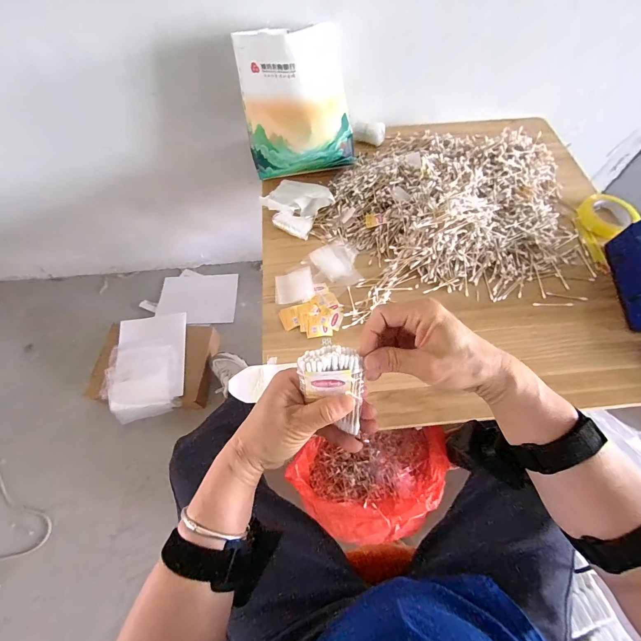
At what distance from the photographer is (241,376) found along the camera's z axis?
562 millimetres

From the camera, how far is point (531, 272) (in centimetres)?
65.7

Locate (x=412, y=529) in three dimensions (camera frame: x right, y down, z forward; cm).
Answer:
(25.6, 58.2, 88.8)

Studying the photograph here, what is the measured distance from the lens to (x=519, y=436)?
27.6 centimetres

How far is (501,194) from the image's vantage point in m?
0.722

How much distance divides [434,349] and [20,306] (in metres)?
2.406

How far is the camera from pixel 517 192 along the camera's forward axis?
73.6 centimetres

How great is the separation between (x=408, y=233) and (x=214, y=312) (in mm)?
959

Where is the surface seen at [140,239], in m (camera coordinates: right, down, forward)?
(-0.817, -0.366, 1.446)

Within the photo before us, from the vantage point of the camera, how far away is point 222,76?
998 mm

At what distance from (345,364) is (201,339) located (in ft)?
3.502

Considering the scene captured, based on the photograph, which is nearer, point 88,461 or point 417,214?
point 417,214

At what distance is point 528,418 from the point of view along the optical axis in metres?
0.265

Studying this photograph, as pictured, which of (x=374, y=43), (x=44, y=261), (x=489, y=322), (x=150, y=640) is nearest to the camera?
(x=150, y=640)

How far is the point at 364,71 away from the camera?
0.899 m

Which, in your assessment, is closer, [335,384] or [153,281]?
[335,384]

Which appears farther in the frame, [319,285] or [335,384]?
[319,285]

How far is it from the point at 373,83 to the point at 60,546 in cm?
193.9

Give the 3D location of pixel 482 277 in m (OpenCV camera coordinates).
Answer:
(0.339, -0.091, 0.666)

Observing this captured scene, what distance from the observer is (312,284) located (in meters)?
0.651

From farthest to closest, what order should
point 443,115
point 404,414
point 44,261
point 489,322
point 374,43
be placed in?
1. point 44,261
2. point 443,115
3. point 374,43
4. point 489,322
5. point 404,414

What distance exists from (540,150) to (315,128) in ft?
1.738

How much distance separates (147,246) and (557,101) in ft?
5.319
